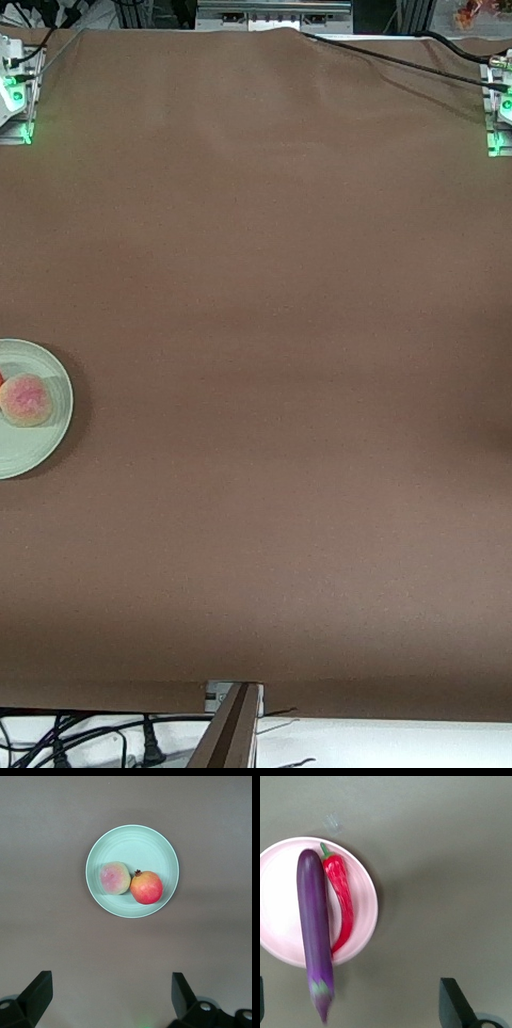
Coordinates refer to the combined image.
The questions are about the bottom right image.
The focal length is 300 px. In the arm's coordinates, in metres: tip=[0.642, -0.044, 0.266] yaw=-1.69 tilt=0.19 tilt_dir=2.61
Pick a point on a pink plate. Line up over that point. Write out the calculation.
Pink plate: at (270, 907)
Going straight down, the gripper lands at: (378, 865)
Error right in the image ≈ -0.163 m
Error up in the image ≈ -0.062 m
Image right, in the arm's axes = (cos(yaw), sin(yaw)) = (cos(-1.69), sin(-1.69)) = (-0.119, -0.993)
Image up, in the arm's axes = (-sin(yaw), cos(yaw)) = (0.993, -0.119)
Move = error right * image right + error up * image up = -0.163 * (-0.119, -0.993) + (-0.062) * (0.993, -0.119) = (-0.042, 0.169) m
New position = tip + move = (0.642, -0.044) + (-0.042, 0.169) = (0.600, 0.125) m
Length of the move = sqrt((-0.042)^2 + 0.169^2) = 0.174 m
Lined up before the move (within 0.02 m)? 0.174 >= 0.02, so no
